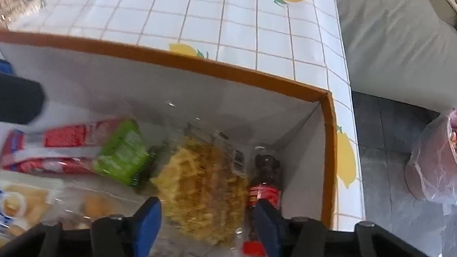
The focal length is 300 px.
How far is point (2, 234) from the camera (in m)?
0.177
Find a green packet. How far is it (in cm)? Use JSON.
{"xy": [123, 153], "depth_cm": 24.4}
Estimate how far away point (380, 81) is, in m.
0.624
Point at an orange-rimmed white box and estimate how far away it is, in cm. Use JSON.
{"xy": [154, 55], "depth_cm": 20.3}
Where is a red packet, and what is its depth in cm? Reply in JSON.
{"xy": [52, 147], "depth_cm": 25.2}
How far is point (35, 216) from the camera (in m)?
0.191
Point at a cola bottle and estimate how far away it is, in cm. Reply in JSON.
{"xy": [263, 184], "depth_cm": 25.5}
